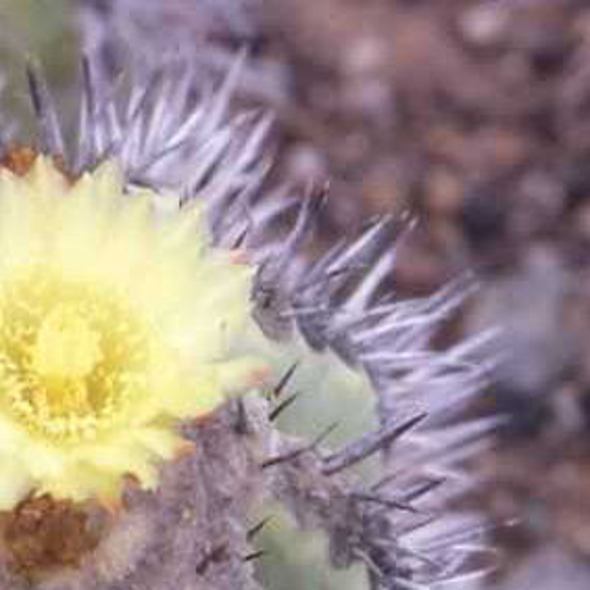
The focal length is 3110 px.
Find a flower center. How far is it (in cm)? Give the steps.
Location: (63, 357)
Edges: (5, 292), (124, 422)
Apparent size = sqrt((124 - 5)^2 + (422 - 292)^2) = 176 px
Real size: about 2.3 cm
Depth = focal length * real size / apparent size = 3110 * 2.3 / 176 = 40.6 cm
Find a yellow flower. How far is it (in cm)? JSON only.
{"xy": [71, 328], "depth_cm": 40.7}
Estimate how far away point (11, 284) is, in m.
0.413
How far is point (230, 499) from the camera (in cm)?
43.2
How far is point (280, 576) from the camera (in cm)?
44.4
